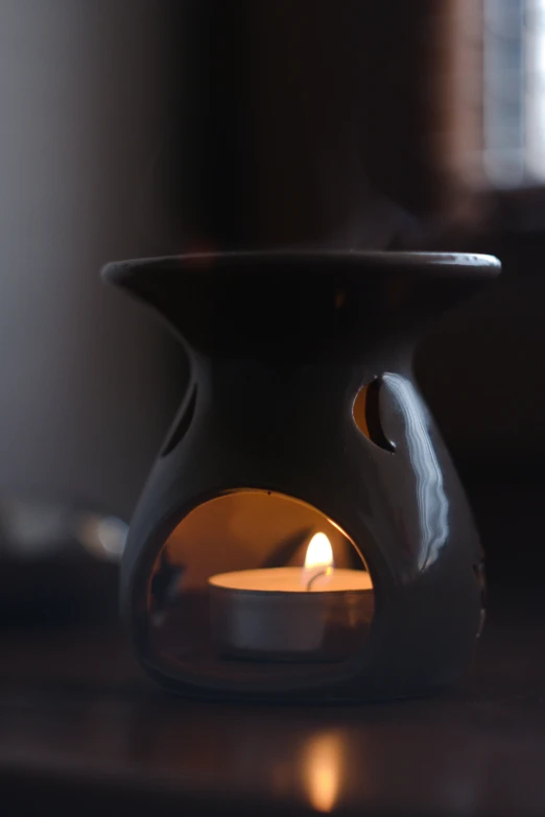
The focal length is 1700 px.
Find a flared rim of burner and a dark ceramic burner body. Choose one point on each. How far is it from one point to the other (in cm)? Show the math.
Flared rim of burner: pixel (315, 262), depth ≈ 37.4 cm
Dark ceramic burner body: pixel (318, 450), depth ≈ 38.8 cm
Difference across the image ≈ 4.2 cm
Depth difference = 38.8 − 37.4 = 1.4 cm
Distance = √(difference across the image² + depth difference²) = √(4.2² + 1.4²) = 4.4 cm
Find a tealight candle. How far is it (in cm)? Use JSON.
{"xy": [292, 608], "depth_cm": 39.6}
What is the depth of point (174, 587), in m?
0.45
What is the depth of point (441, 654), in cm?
38.9
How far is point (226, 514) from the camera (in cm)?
45.6
